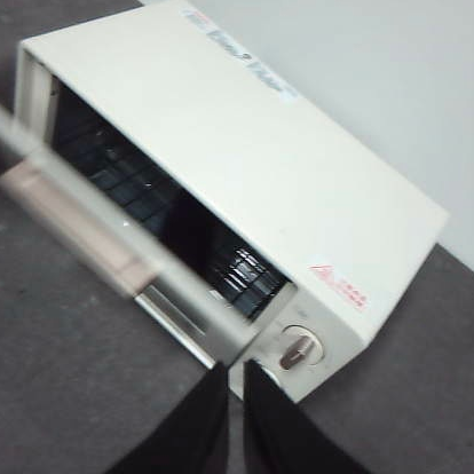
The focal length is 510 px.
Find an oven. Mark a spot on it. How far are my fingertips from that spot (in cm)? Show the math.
Where the fingertips would meet: at (237, 376), depth ~ 12.3 cm
Oven: at (236, 117), depth ~ 45.7 cm
Ahead = object depth - fingertip depth = 45.7 - 12.3 = 33.4 cm
Right of the fingertips ~ 0.2 cm
Down from the fingertips ~ -15.0 cm
Total distance = sqrt(ahead**2 + right**2 + down**2) = sqrt(33.4**2 + 0.2**2 + (-15.0)**2) = 36.6 cm
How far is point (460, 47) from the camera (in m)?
0.652
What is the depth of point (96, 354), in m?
0.500
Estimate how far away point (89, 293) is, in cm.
53.5
